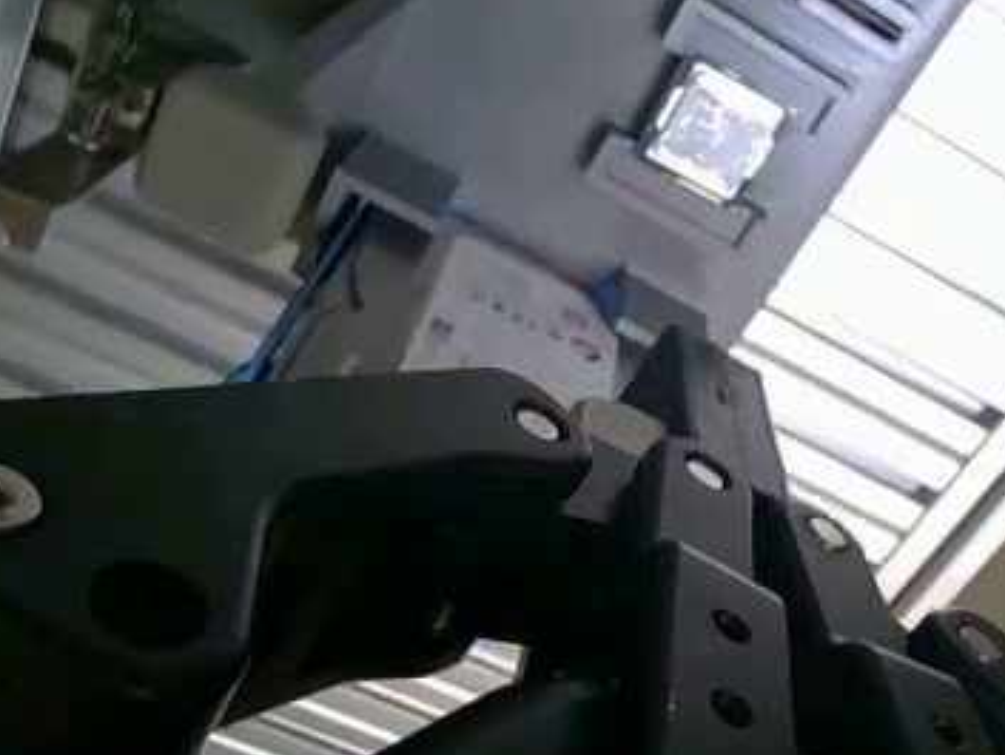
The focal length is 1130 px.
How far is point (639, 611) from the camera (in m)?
0.09
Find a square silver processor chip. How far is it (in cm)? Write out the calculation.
Position in the image: (713, 135)
Edges: (665, 103), (765, 164)
Size in pixels = √((765 - 665)² + (164 - 103)²) = 117 px
True size ≈ 3.5 cm
Depth = focal length · true size / size in pixels = 1130 · 3.5 / 117 = 33.8 cm
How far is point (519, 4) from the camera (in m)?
0.33
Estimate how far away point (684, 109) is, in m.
0.33
